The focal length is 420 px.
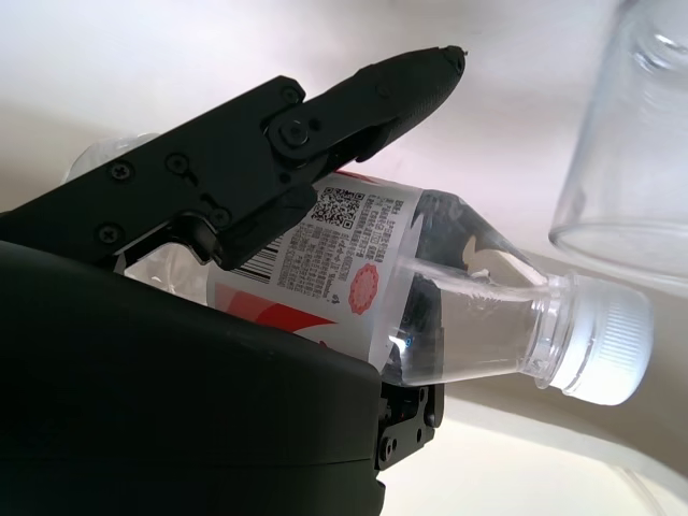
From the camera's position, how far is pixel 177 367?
5.7 centimetres

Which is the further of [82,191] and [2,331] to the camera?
[82,191]

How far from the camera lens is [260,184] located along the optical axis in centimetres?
8.0

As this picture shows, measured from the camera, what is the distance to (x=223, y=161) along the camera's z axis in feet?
0.254

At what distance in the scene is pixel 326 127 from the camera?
85mm

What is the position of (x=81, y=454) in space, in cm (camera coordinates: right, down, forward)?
(-3.2, 2.3, 4.9)

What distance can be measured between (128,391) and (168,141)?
0.143ft

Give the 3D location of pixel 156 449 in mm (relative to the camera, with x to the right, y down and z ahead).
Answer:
(-26, 25, 55)

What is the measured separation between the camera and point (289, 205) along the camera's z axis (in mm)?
85

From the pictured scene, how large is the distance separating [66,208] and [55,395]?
3.2cm

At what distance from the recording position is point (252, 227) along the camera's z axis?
0.082 m

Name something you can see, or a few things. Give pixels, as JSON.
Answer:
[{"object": "bottle", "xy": [430, 289]}]

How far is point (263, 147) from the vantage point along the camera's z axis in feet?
0.266

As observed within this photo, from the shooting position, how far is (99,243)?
0.067 metres

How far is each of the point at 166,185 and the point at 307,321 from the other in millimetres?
44
